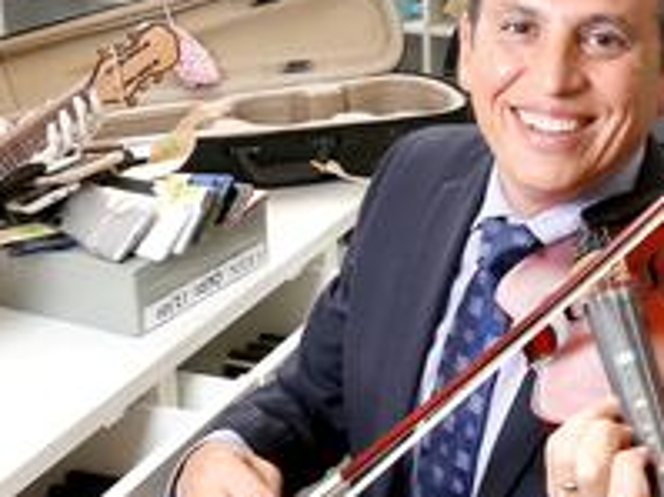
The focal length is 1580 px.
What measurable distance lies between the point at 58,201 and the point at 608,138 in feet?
2.65

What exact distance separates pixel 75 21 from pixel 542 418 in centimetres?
159

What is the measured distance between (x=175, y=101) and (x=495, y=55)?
1252 mm

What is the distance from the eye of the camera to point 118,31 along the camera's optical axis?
268cm

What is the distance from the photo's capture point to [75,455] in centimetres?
192

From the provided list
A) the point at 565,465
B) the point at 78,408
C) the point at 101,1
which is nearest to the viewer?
the point at 565,465

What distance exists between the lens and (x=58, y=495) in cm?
191

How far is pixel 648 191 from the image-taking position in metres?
1.38

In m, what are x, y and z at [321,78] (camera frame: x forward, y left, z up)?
(2.66, 0.01, 0.28)

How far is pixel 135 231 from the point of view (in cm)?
182

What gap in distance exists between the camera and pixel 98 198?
1.90m

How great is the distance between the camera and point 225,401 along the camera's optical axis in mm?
1789

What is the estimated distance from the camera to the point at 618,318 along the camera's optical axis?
1176 millimetres

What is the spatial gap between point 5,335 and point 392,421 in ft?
1.82

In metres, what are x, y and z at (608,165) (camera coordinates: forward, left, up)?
(1.34, -0.24, 0.07)

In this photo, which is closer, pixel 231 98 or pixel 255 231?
pixel 255 231

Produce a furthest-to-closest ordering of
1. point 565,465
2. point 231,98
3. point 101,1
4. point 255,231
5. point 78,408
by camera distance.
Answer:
point 101,1 > point 231,98 > point 255,231 > point 78,408 > point 565,465

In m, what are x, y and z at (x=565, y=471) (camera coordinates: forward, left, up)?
(1.13, -0.17, -0.16)

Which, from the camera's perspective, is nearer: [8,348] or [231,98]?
[8,348]

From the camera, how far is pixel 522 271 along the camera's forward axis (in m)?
1.37

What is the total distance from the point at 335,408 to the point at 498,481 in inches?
12.4

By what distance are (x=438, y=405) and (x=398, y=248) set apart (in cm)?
27
